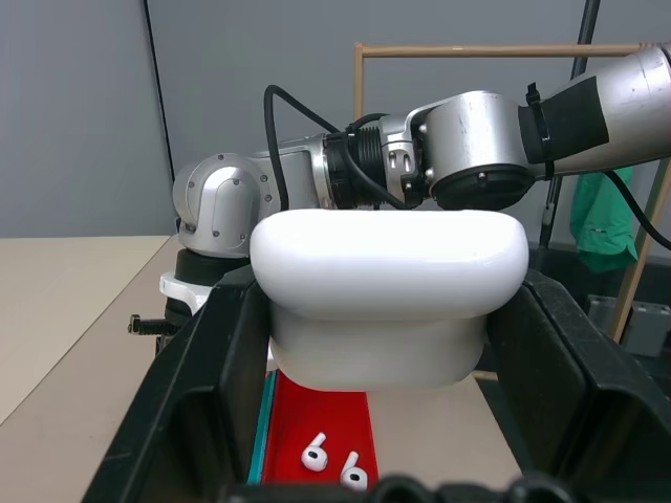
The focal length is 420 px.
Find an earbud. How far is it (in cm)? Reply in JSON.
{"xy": [316, 458], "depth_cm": 28.2}
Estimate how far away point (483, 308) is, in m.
0.077
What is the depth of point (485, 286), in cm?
7.3
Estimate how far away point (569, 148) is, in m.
0.265
